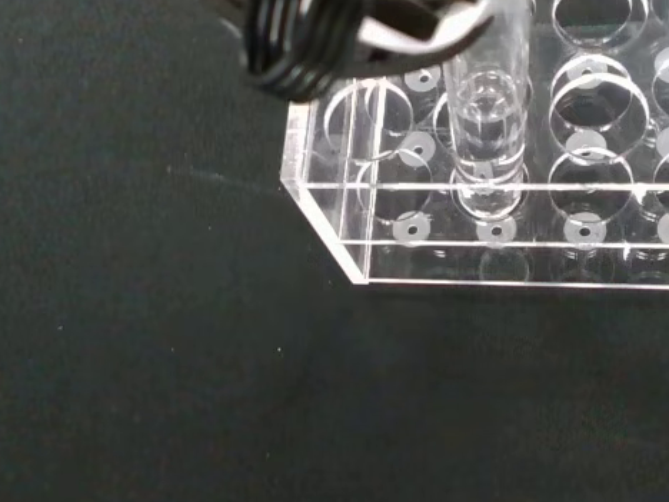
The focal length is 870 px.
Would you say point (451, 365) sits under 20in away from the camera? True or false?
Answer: true
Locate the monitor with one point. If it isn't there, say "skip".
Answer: skip
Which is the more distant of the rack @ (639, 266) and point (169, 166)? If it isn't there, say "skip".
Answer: point (169, 166)
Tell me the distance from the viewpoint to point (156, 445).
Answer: 9.9in
